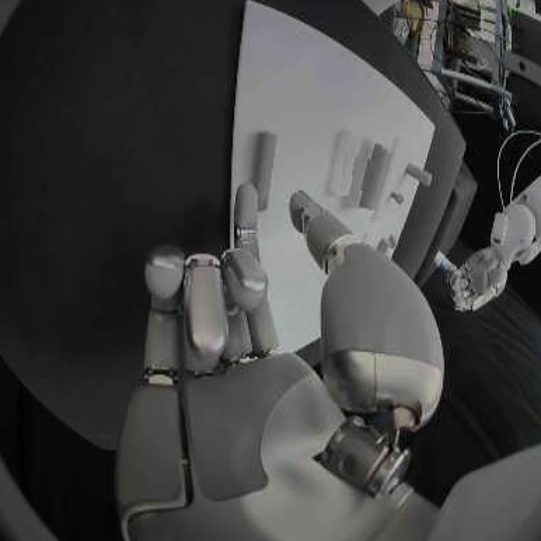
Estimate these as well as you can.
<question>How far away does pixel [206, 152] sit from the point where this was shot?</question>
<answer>approximately 12.7 cm</answer>
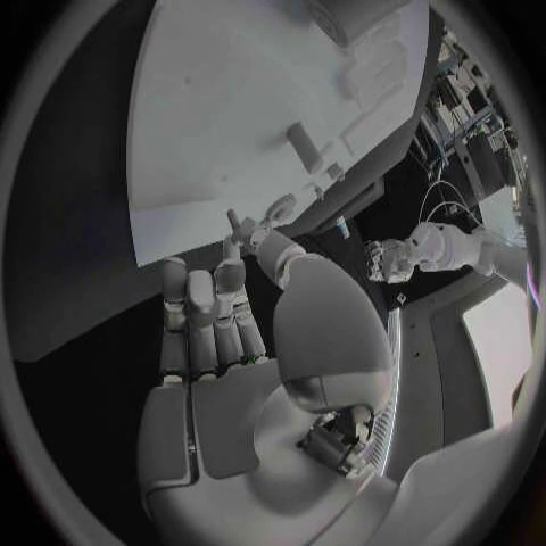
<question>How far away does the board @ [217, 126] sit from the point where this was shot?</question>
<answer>approximately 8.1 cm</answer>
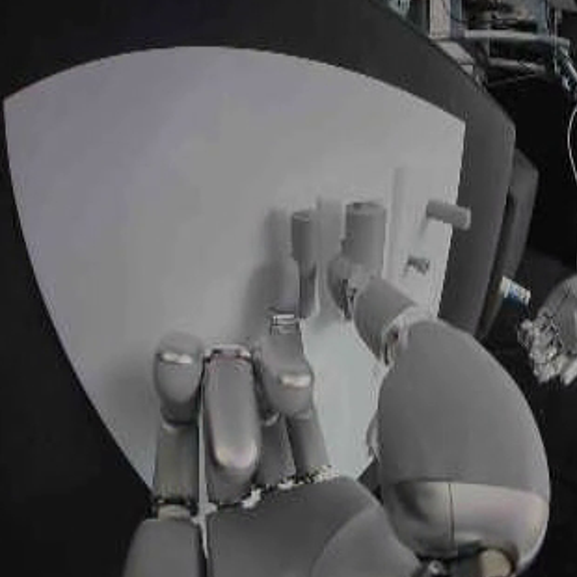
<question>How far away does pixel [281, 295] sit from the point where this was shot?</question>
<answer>approximately 15.3 cm</answer>
